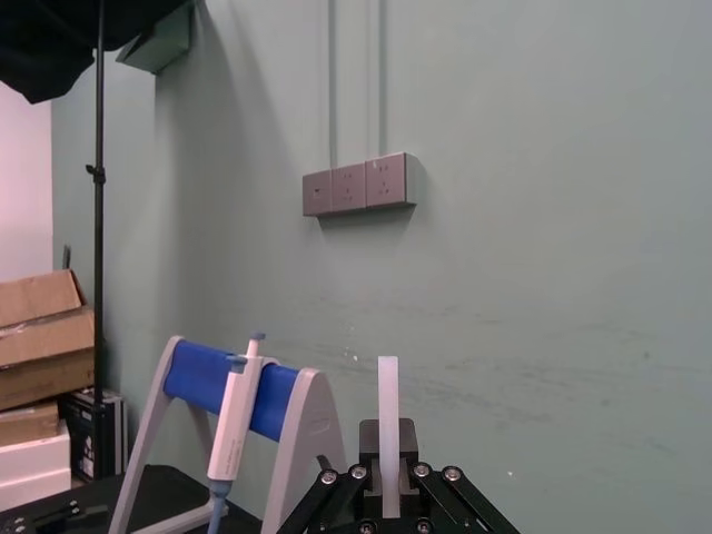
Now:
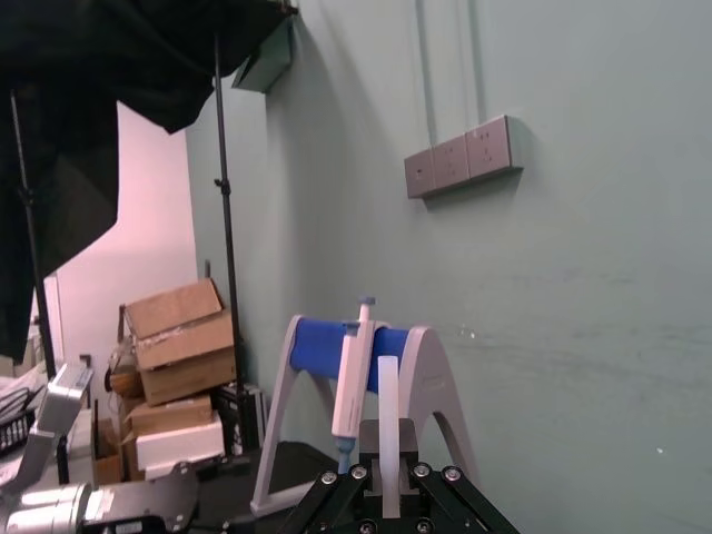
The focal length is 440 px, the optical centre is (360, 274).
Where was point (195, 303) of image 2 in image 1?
[47, 297]
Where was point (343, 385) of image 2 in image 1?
[224, 424]
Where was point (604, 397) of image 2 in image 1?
[469, 425]
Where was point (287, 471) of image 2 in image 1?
[151, 504]
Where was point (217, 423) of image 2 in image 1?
[64, 435]
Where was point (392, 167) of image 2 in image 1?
[289, 181]
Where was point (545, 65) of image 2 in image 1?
[444, 112]
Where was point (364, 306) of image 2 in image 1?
[253, 341]
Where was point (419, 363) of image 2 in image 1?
[307, 407]
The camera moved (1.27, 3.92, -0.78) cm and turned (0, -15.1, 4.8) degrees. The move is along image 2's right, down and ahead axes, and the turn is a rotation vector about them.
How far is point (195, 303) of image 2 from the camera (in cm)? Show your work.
In image 1: (47, 297)
Lens distortion: small
Without the rotation = (47, 297) rotated by (0, 15.1, -4.8) degrees = (199, 312)
Shift in y = 312 − 303 = 9 px, too small to triangulate
Depth by eye ≈ 183.9 cm
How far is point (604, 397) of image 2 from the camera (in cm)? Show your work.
In image 1: (469, 425)
Lens distortion: small
Without the rotation = (469, 425) rotated by (0, 15.1, -4.8) degrees = (618, 426)
Shift in y = 426 − 397 = 29 px
Pixels from centre = 426 − 274 = 152 px
Depth = (focal length × move down − pixels from centre × move ahead) / shift = (440 × 3.92 − 152 × (-0.78)) / 29 = (1724.8 − (-118.56)) / 29 = 1843.36 / 29 = 63.6 cm
